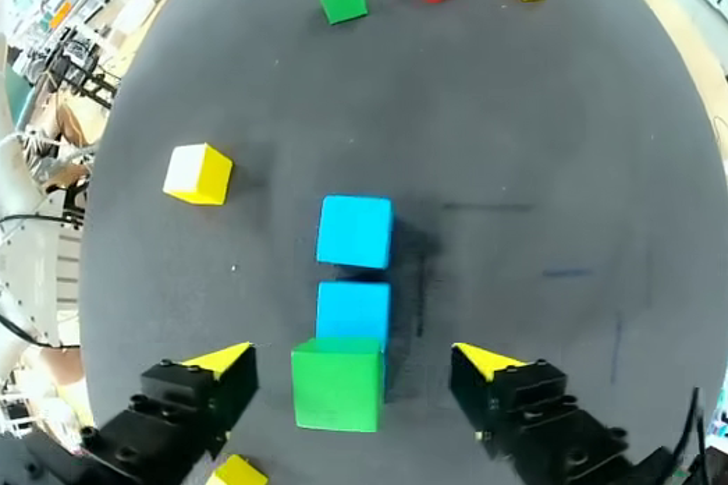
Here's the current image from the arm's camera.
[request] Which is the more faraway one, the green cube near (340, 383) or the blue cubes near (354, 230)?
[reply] The blue cubes.
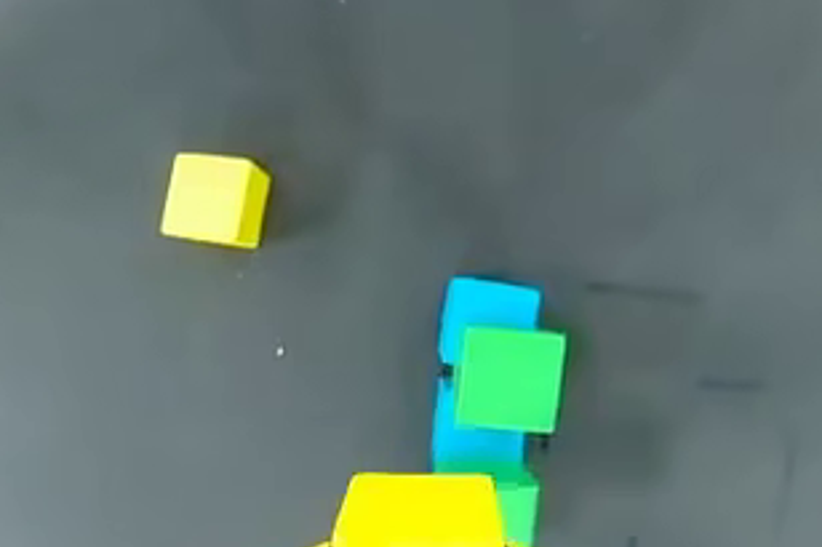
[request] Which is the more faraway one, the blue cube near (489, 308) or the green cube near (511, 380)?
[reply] The blue cube.
